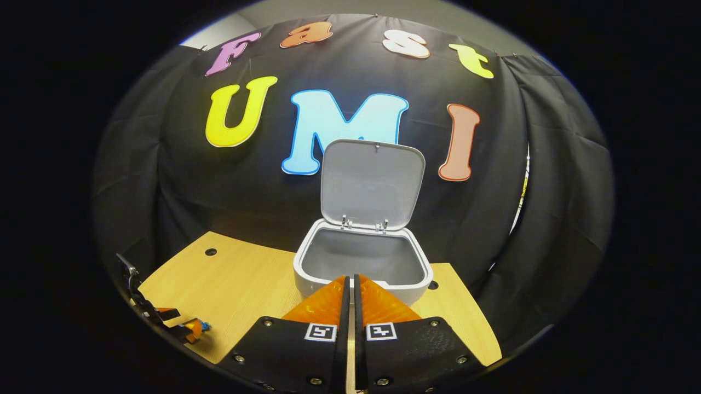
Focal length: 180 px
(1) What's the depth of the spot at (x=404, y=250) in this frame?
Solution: 33.5 centimetres
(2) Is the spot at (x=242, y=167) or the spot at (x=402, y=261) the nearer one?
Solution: the spot at (x=402, y=261)
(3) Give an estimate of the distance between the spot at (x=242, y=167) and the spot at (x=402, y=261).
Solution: 57.9 centimetres
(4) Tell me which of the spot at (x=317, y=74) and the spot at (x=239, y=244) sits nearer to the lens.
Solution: the spot at (x=317, y=74)
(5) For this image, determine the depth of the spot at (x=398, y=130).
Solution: 45.2 centimetres
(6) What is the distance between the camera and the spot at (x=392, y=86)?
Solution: 40.9 centimetres
